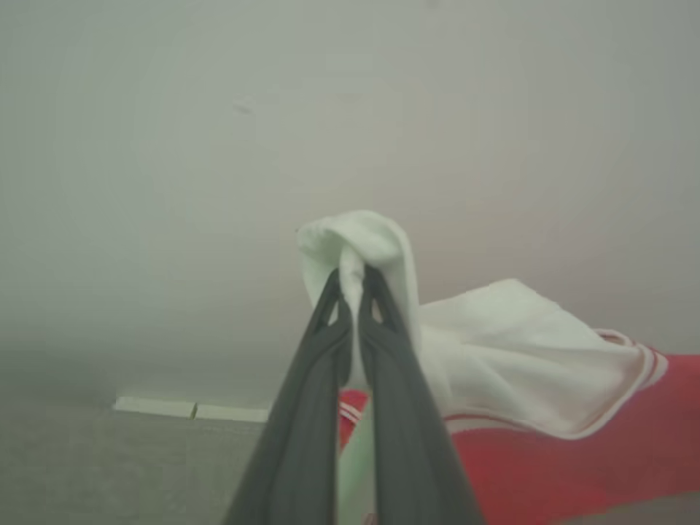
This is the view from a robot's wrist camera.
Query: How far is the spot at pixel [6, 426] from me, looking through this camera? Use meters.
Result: 0.208 meters
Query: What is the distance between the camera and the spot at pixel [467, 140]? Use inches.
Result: 11.1 inches
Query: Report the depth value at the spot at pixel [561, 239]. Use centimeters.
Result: 32.2 centimeters
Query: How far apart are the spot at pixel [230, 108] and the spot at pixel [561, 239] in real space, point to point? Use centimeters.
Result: 31.1 centimeters
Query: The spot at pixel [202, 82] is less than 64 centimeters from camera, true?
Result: yes
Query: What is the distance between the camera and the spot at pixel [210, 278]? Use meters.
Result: 0.370 meters
